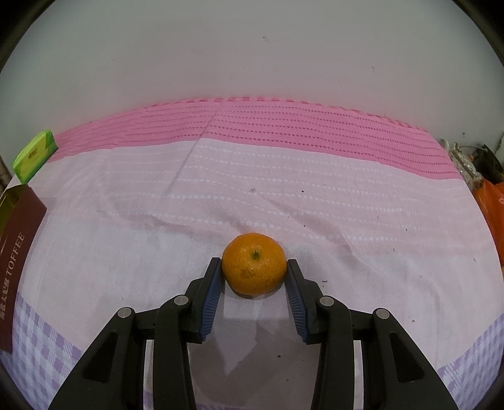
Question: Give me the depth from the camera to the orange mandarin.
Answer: Approx. 9.9 cm.

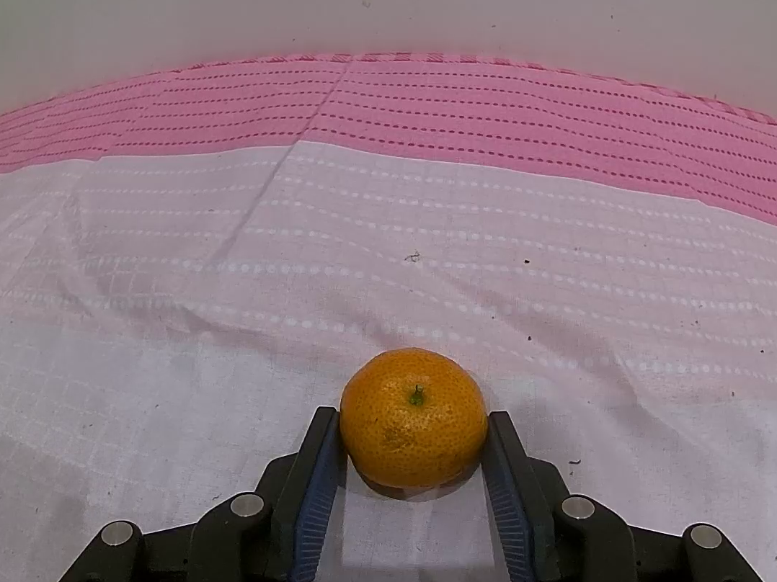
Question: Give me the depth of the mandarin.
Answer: Approx. 10.0 cm.

